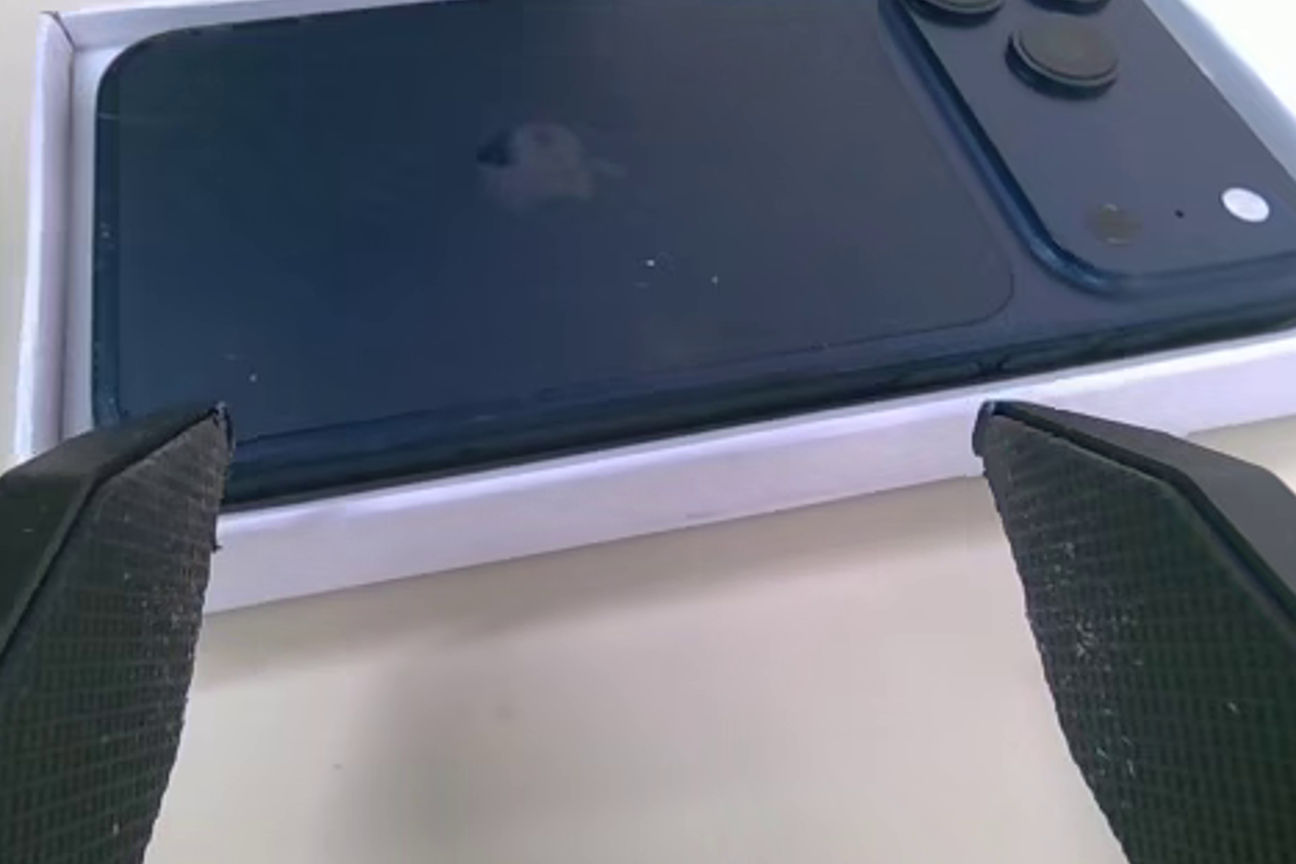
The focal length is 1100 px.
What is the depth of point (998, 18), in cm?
17.3
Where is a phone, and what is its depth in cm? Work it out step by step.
Pixel: (624, 228)
Opposite edges: (96, 281), (1263, 146)
Size in pixels = sqrt((1263 - 96)^2 + (281 - 146)^2) = 1175 px
True size: about 16.6 cm
Distance = focal length * true size / size in pixels = 1100 * 16.6 / 1175 = 15.5 cm
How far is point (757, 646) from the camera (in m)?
0.14
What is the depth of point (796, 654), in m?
0.14
